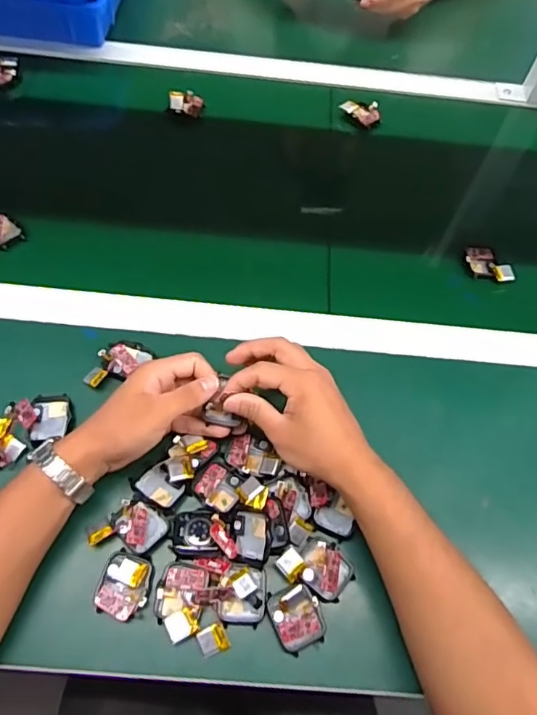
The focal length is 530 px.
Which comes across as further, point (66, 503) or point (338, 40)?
point (338, 40)

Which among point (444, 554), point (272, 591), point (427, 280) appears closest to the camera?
point (444, 554)

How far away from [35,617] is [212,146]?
1039 mm

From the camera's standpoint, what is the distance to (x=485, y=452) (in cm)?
50.3

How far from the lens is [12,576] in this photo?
0.382 m

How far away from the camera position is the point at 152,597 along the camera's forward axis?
0.416 metres

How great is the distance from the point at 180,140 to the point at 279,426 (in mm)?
953

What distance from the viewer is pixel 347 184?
1.126 meters

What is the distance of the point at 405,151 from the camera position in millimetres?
1021

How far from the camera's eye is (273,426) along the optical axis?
420mm

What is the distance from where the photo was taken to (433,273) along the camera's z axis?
60.5 cm

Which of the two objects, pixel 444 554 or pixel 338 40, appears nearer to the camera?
pixel 444 554

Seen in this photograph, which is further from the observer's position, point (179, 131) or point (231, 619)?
point (179, 131)

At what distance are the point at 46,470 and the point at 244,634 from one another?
19.7 cm

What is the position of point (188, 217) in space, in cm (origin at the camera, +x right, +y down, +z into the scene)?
(-19.5, -34.0, 128.8)

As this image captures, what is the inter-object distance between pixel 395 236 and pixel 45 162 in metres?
0.763

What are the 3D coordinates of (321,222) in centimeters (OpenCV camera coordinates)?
(12.1, -30.5, 119.6)

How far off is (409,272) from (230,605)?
400 mm

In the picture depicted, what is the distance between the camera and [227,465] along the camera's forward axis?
1.530 feet

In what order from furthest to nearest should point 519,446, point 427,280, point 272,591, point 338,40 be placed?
point 338,40, point 427,280, point 519,446, point 272,591

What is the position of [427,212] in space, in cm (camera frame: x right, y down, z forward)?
(31.1, -28.4, 103.5)

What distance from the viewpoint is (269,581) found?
43.1cm

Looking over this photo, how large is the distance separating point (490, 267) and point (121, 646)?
52.3 cm
